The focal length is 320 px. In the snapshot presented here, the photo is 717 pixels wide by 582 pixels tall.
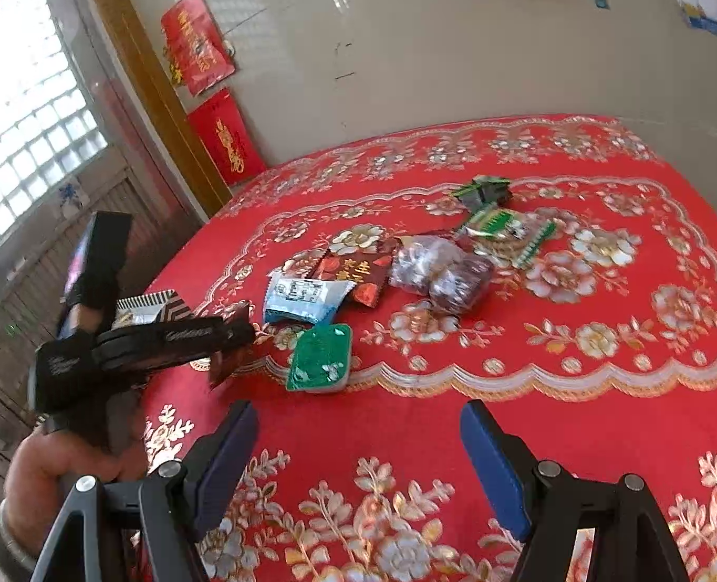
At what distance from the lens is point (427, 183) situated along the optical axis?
0.393 metres

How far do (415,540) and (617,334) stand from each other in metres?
0.176

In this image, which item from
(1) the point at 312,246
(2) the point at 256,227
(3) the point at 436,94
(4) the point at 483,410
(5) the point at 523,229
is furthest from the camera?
(3) the point at 436,94

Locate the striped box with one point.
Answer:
[163,303]

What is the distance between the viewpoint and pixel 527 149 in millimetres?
393

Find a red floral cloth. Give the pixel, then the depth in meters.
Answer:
(520, 329), 0.195 meters

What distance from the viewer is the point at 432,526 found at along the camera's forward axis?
12.7 cm

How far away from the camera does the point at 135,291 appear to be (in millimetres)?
652

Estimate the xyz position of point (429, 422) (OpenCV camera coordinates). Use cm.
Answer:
(4.1, 7.5, 17.2)

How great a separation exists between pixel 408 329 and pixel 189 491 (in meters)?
0.188

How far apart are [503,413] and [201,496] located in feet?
0.514

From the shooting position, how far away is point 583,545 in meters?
0.087

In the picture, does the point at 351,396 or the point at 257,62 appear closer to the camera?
the point at 351,396

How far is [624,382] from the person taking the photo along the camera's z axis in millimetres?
137

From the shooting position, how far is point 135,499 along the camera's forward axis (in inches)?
2.07

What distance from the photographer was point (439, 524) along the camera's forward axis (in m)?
0.126

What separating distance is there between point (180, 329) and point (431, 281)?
16.4cm

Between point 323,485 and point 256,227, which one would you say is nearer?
point 323,485

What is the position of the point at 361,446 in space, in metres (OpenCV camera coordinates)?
(0.002, 0.091, 0.174)
